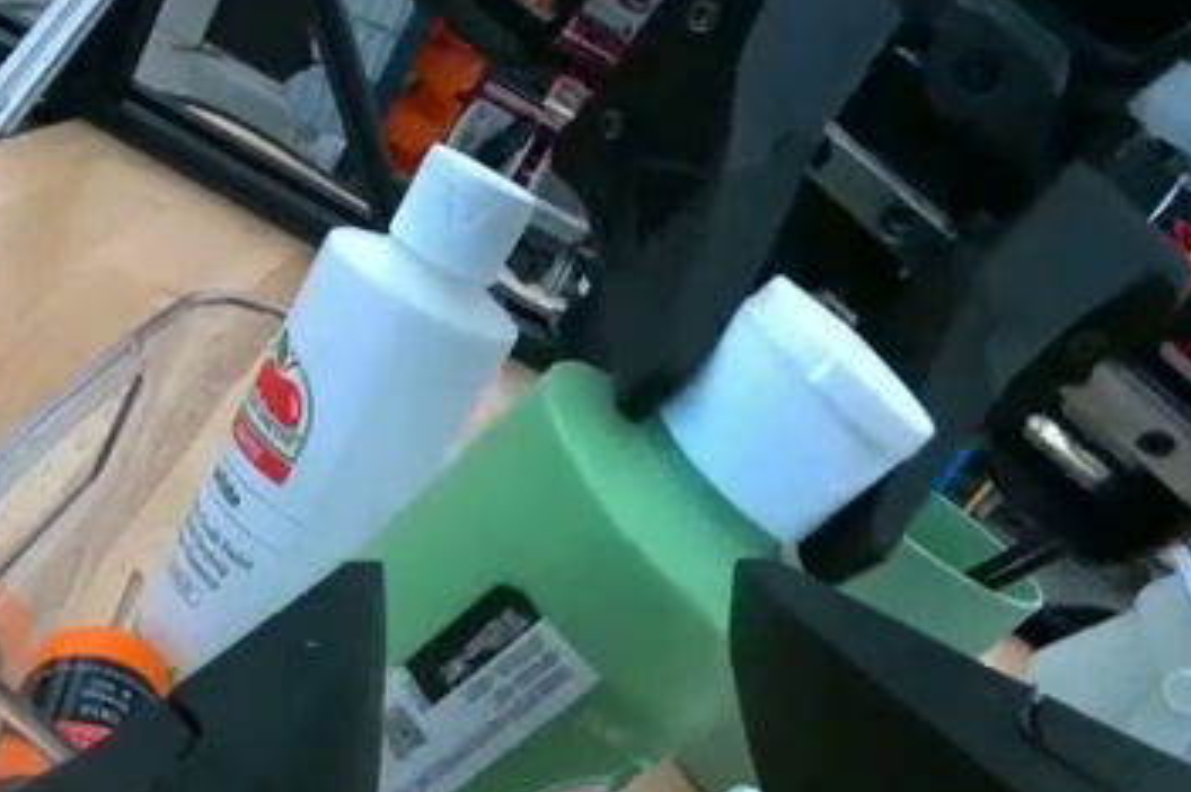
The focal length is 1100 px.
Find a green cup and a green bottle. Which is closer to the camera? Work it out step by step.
Green cup: at (922, 590), depth ≈ 34.2 cm
Green bottle: at (573, 539), depth ≈ 12.6 cm
Compare the depths: 12.6 < 34.2
Answer: green bottle
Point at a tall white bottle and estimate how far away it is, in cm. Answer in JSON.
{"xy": [387, 357], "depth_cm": 24.7}
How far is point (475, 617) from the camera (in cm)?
13.6
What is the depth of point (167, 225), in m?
0.596
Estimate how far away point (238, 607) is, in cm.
26.6
